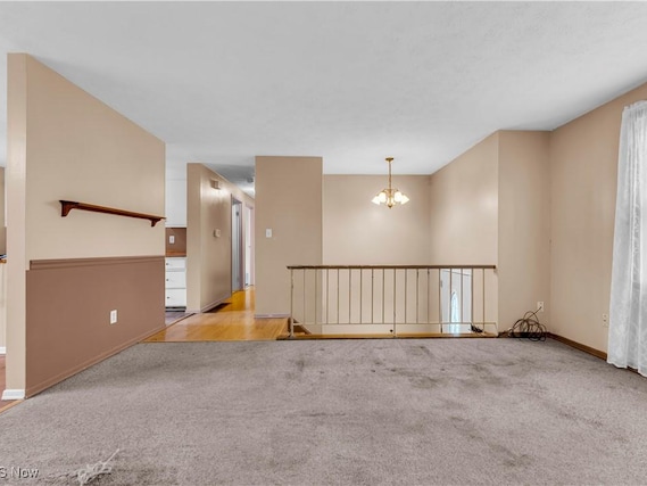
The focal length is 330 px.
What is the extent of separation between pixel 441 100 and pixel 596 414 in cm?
292

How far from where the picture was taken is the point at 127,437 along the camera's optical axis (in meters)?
2.08

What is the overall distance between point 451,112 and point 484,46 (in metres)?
1.24

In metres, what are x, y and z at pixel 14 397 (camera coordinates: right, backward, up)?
(-2.35, -2.65, -1.18)

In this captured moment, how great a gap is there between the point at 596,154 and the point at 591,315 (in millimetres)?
1753

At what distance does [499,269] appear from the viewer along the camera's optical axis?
13.7 feet

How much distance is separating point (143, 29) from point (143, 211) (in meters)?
2.41

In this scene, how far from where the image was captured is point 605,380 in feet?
8.97

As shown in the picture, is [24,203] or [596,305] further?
[596,305]

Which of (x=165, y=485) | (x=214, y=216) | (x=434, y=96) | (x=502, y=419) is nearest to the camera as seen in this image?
(x=165, y=485)

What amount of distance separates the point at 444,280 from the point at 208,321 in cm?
440

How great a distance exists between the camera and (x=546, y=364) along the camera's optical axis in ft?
10.3

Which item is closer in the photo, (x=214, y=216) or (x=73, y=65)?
(x=73, y=65)

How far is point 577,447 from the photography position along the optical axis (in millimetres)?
1836

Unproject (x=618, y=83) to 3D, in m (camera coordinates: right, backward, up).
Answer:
(2.68, -2.89, 1.45)

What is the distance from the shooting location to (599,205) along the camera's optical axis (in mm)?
3375

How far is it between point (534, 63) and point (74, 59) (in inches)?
144

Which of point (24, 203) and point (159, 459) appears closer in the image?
point (159, 459)

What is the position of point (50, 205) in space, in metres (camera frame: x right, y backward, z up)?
(-2.27, -2.88, 0.31)

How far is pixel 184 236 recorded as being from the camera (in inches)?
272

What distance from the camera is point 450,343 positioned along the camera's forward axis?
3938 millimetres

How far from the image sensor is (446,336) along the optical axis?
13.8ft

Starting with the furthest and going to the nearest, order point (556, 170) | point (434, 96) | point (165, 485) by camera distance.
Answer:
point (556, 170), point (434, 96), point (165, 485)
